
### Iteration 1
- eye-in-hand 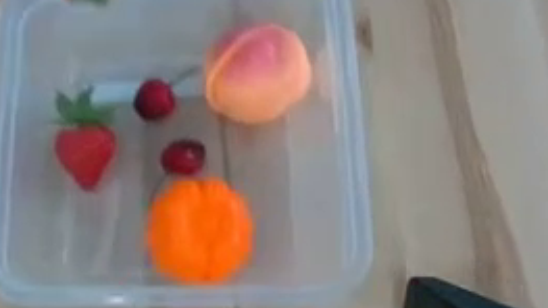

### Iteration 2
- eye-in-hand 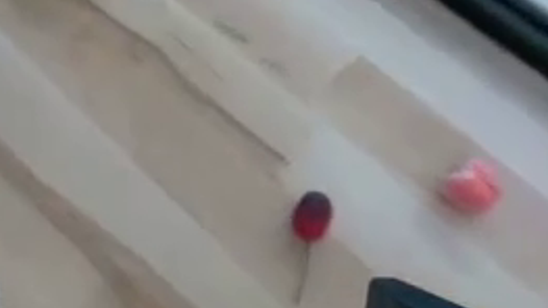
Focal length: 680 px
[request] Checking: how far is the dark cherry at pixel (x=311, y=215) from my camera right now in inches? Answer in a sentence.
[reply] I'd estimate 13.5 inches.
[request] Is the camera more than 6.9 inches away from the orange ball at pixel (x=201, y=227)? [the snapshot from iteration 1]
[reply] yes
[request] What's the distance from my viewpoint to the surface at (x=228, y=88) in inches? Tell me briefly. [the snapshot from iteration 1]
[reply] Close to 13.4 inches.
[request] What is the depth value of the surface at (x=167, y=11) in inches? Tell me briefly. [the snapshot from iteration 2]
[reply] 15.7 inches from the camera.
